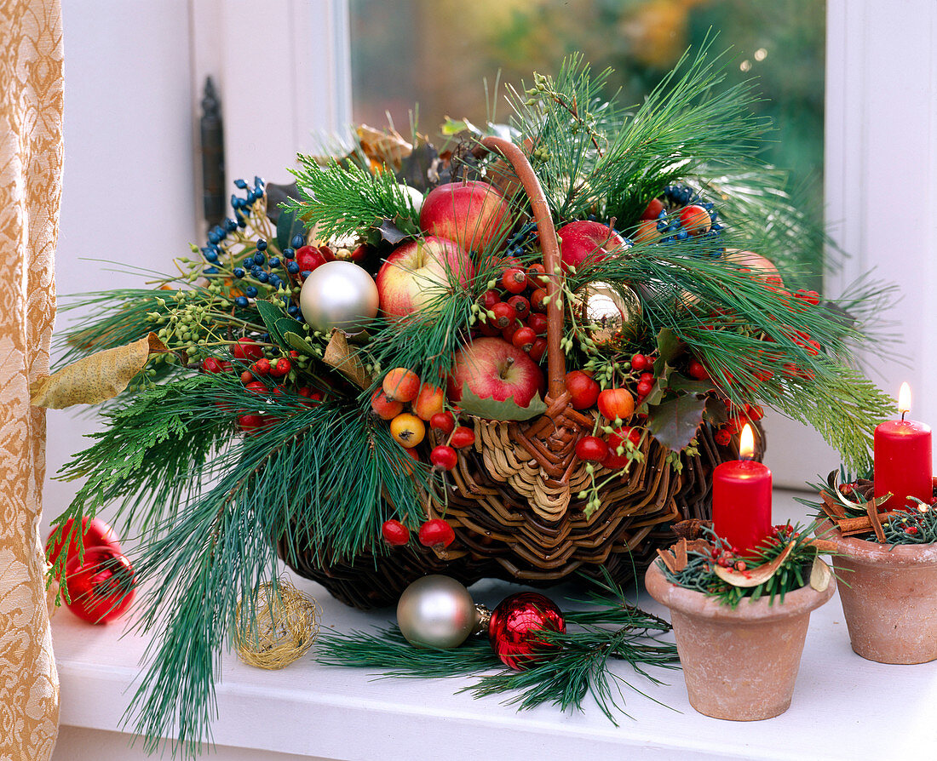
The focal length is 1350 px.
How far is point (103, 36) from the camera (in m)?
1.30
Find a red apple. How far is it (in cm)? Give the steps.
Location: (495, 373)
Endpoints: (453, 367), (543, 379)
Size in pixels = √((543 − 453)² + (379 − 367)²) = 91 px
Real size ≈ 6.5 cm
Depth = focal length × real size ÷ size in pixels = 1350 × 6.5 ÷ 91 = 96.4 cm
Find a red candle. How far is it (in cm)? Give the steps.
Location: (742, 499)
Endpoints: (741, 552), (746, 425)
Size in pixels = √((746 − 741)² + (552 − 425)²) = 127 px
Real size ≈ 8.5 cm
Depth = focal length × real size ÷ size in pixels = 1350 × 8.5 ÷ 127 = 90.4 cm
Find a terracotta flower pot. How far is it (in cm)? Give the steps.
Location: (738, 647)
Endpoints: (645, 583), (796, 675)
Size in pixels = √((796 − 645)² + (675 − 583)²) = 177 px
Real size ≈ 11.9 cm
Depth = focal length × real size ÷ size in pixels = 1350 × 11.9 ÷ 177 = 90.8 cm
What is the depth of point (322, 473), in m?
0.98
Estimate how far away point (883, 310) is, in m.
1.26
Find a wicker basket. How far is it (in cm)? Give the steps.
Location: (535, 489)
Endpoints: (355, 606), (760, 430)
Size in pixels = √((760 − 355)² + (606 − 430)²) = 442 px
Real size ≈ 32.3 cm
Depth = focal length × real size ÷ size in pixels = 1350 × 32.3 ÷ 442 = 98.7 cm
